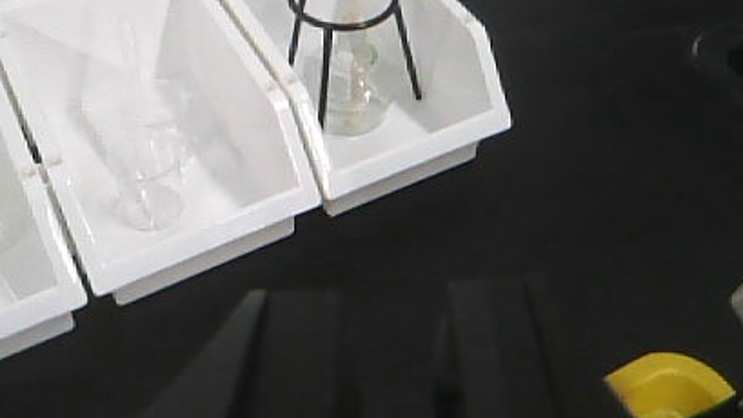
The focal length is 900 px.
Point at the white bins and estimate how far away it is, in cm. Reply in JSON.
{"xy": [175, 113], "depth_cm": 71.9}
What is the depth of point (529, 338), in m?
0.10
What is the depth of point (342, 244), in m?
0.64
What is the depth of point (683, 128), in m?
0.74
